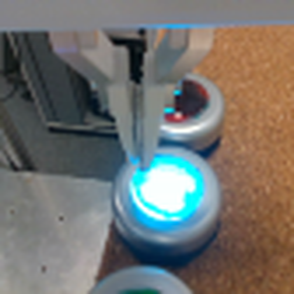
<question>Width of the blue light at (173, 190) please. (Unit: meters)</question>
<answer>0.041 meters</answer>
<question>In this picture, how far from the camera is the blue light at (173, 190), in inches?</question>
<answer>It's roughly 8.4 inches from the lens.</answer>
